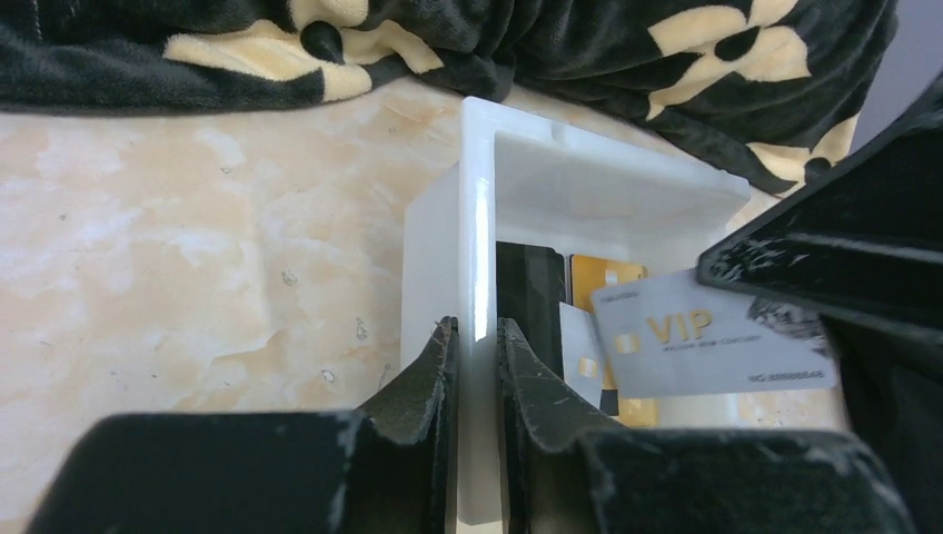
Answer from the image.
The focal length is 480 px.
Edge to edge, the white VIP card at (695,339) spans 4.2 centimeters.
